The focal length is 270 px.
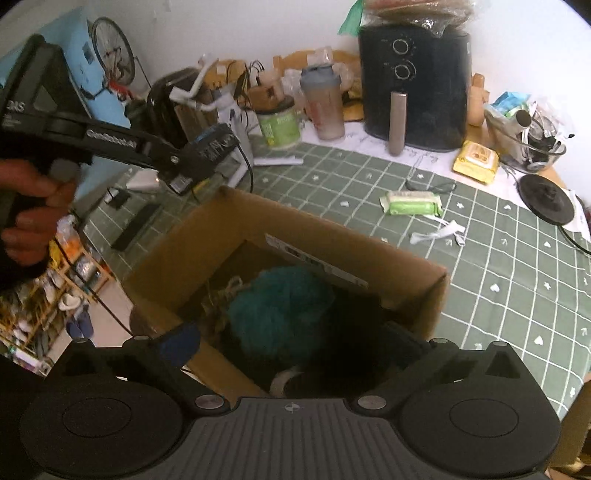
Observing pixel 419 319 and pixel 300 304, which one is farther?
pixel 300 304

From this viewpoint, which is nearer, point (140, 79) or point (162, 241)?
point (162, 241)

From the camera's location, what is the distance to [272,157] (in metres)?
0.644

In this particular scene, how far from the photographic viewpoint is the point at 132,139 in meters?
0.142

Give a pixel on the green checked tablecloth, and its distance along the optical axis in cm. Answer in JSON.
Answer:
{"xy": [498, 258], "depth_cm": 34.9}

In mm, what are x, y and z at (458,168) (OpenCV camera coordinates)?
(335, -178, 462)

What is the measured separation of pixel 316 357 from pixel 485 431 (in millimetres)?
228

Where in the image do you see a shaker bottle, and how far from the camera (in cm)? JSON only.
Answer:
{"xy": [323, 103], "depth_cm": 54.2}

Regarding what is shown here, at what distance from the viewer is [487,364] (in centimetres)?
6.8

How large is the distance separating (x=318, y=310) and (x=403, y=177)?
369 millimetres

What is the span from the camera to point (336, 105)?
1.817ft

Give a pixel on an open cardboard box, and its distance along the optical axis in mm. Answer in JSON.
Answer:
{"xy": [258, 221], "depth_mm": 308}

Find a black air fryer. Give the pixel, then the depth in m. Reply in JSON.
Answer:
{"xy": [413, 85], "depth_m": 0.433}

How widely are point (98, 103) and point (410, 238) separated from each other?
9.491 feet

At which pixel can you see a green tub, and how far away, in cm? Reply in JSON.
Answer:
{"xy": [279, 123], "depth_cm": 59.5}

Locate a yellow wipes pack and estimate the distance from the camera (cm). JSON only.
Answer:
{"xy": [476, 160], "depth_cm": 44.5}

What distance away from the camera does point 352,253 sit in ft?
0.789

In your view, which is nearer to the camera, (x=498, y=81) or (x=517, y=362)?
(x=517, y=362)

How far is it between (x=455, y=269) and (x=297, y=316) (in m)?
0.256

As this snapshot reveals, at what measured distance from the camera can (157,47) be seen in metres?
1.289

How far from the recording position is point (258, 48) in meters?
0.984

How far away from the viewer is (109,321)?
1479 mm

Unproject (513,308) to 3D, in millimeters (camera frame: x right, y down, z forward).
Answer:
(316, 73, 296)
